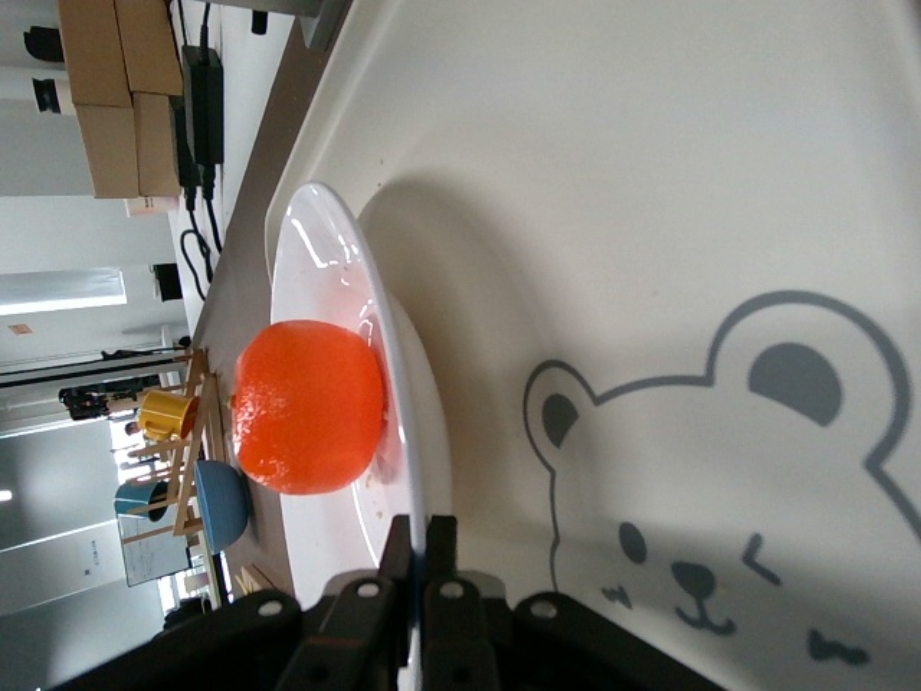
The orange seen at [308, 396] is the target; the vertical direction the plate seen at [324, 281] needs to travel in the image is down.
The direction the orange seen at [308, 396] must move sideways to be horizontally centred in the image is right.
